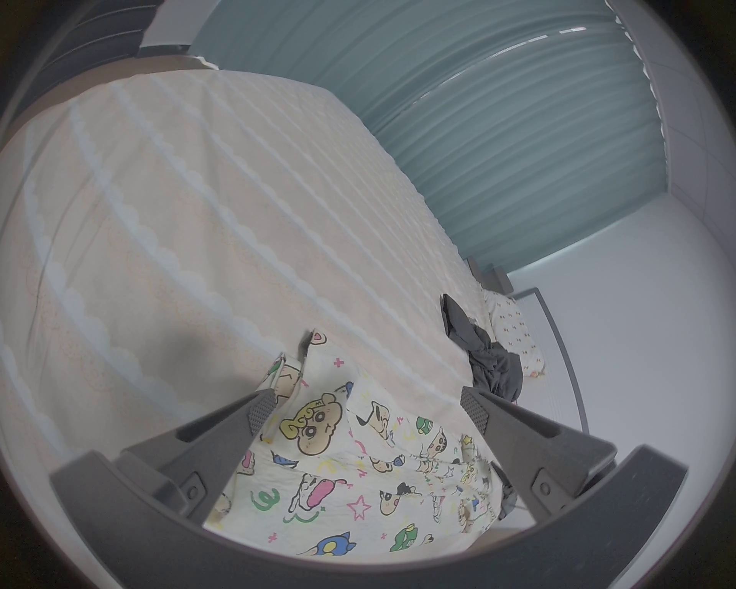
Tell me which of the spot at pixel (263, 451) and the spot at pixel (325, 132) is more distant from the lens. The spot at pixel (325, 132)
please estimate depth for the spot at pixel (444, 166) 1138 mm
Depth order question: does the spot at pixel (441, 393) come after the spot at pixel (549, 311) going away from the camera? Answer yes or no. No
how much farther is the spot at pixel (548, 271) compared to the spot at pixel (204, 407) 1299 mm
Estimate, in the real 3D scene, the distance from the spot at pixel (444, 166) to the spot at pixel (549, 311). 1361 mm
